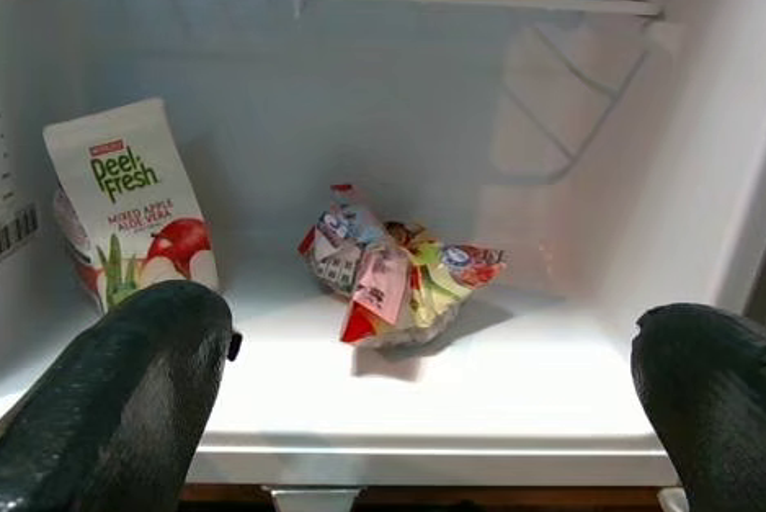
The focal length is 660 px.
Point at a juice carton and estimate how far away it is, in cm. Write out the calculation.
Location: (128, 206)
Opposite edges: (62, 225), (193, 190)
Span in the image = √((193 - 62)² + (225 - 190)²) = 136 px
True span ≈ 7.2 cm
Depth = focal length × true span / span in the image = 660 × 7.2 / 136 = 34.9 cm
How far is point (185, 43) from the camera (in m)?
0.41
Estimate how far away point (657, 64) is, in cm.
34.2
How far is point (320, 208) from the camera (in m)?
0.47
